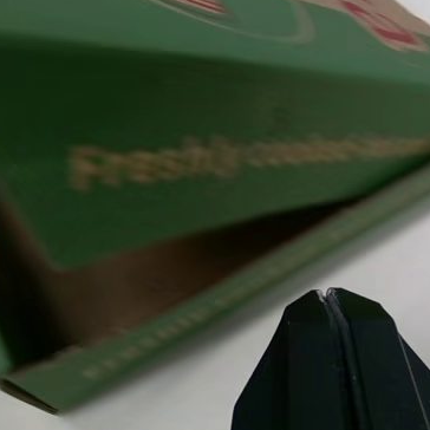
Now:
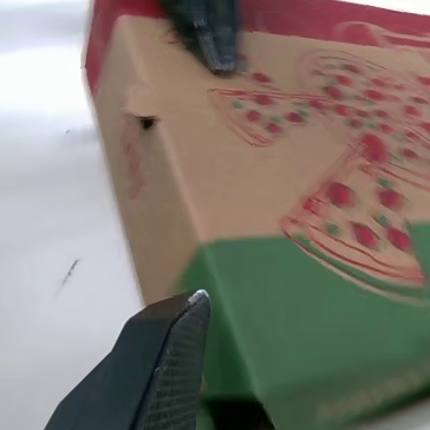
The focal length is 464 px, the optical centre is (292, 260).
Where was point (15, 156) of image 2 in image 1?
out of view
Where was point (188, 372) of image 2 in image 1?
on the gripper
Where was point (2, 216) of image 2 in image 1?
out of view
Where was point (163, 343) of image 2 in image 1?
on the gripper
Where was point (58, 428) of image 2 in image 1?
on the gripper
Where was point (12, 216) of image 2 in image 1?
out of view
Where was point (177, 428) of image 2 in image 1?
on the gripper
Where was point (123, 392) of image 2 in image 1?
on the gripper
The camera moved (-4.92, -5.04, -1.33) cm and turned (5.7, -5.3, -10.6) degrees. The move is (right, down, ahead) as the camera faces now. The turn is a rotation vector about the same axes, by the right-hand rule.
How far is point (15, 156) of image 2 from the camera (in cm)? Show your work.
Match in image 1: out of view, so can't triangulate
Estimated depth ≈ 21.9 cm
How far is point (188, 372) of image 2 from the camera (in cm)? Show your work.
Match in image 1: it moves with the camera, so can't triangulate
Estimated depth ≈ 8.3 cm
